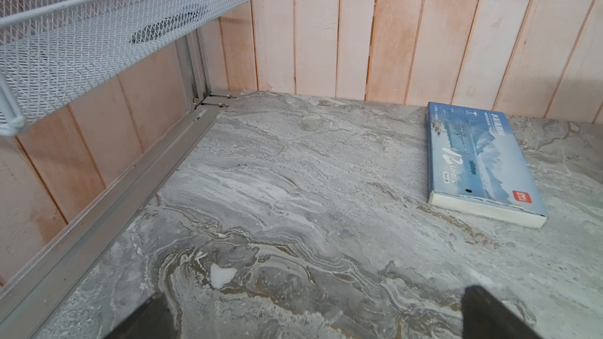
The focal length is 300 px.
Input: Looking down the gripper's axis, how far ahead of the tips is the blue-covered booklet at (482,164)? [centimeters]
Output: roughly 20.4 cm
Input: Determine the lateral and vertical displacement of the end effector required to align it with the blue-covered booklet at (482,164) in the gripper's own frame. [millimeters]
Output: right 175 mm; down 83 mm
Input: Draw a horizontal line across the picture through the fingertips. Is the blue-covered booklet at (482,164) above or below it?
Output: above
